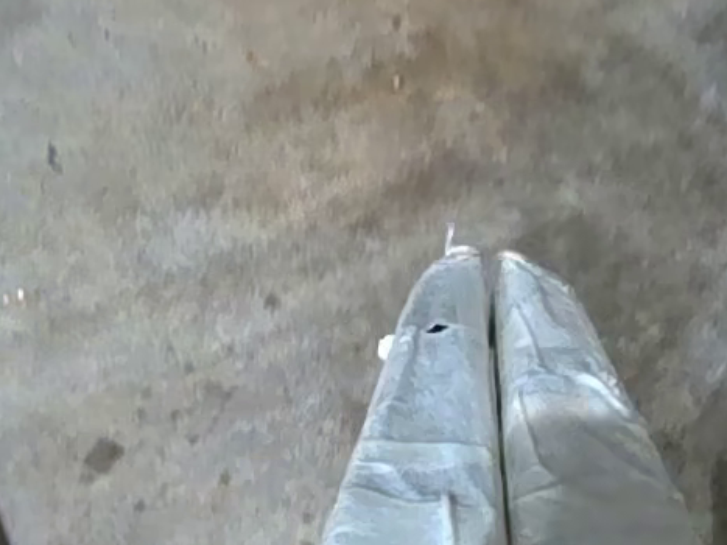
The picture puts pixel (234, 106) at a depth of 66.8 cm.
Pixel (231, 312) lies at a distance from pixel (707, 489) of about 32.0 cm.
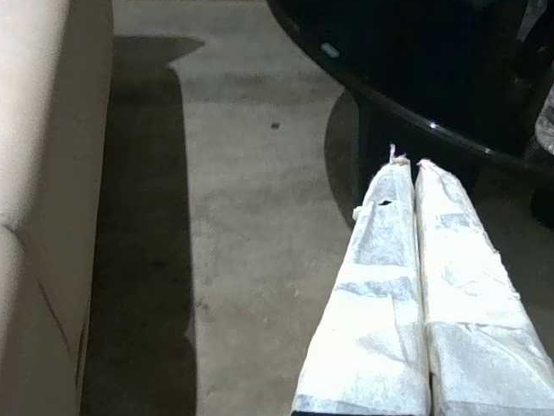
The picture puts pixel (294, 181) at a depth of 109.8 cm.
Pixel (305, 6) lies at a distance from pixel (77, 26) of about 28.2 cm.
